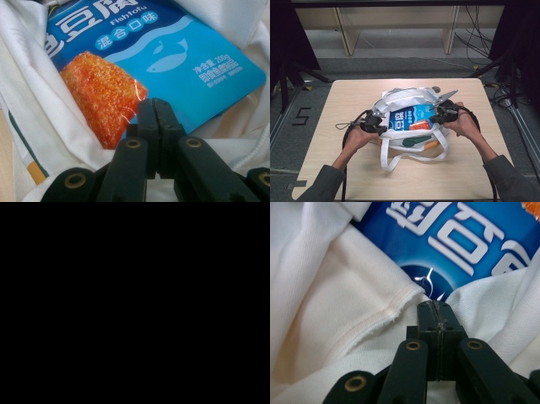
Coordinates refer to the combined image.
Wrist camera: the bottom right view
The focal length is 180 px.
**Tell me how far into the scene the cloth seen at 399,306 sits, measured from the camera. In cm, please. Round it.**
Approximately 10cm

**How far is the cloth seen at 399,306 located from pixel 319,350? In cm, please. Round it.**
Approximately 5cm

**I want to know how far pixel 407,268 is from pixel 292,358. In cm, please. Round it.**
Approximately 9cm

